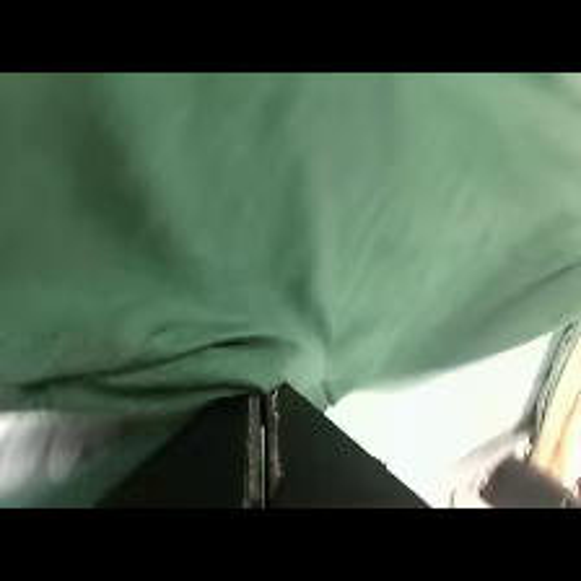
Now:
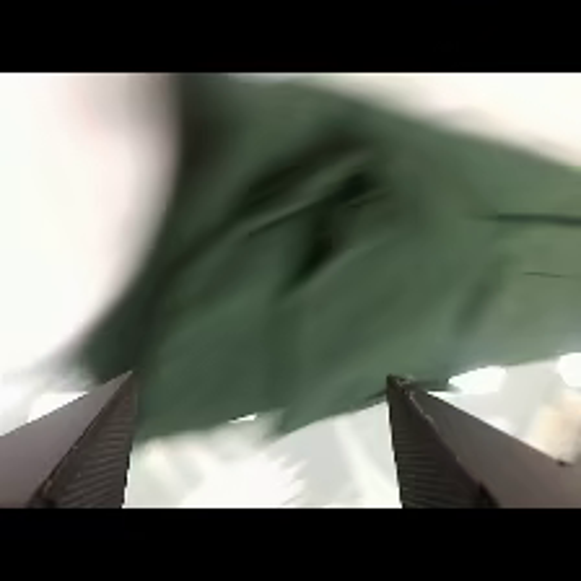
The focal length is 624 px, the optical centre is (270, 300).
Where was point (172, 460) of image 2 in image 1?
out of view
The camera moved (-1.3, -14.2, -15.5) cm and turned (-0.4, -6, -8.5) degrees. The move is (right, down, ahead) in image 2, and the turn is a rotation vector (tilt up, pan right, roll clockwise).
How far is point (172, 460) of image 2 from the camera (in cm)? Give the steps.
In image 1: out of view, so can't triangulate
Depth by eye ≈ 31.9 cm
